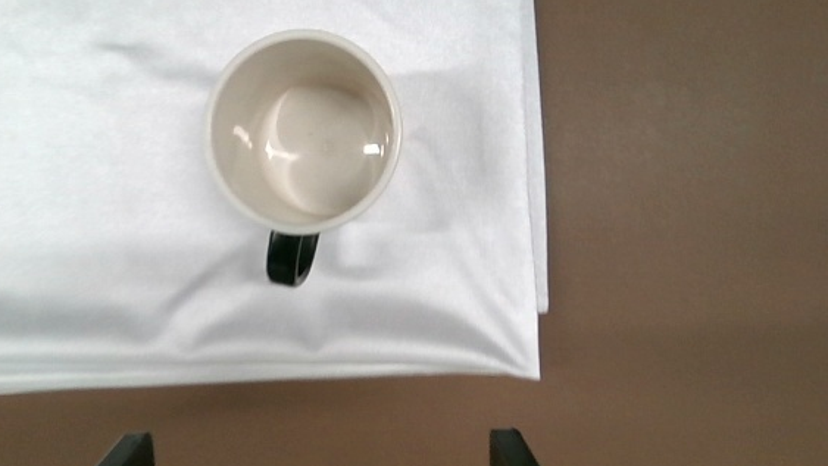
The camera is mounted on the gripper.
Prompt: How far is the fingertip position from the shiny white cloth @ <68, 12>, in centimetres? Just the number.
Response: 33.2

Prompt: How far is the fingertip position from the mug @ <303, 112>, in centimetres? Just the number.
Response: 23.1

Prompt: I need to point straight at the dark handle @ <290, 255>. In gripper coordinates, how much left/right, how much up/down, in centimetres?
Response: left by 2.5, up by 3.2

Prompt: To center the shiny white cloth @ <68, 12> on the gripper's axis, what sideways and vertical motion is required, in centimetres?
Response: left by 17.4, up by 17.6

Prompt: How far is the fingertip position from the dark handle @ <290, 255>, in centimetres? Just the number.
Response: 14.5

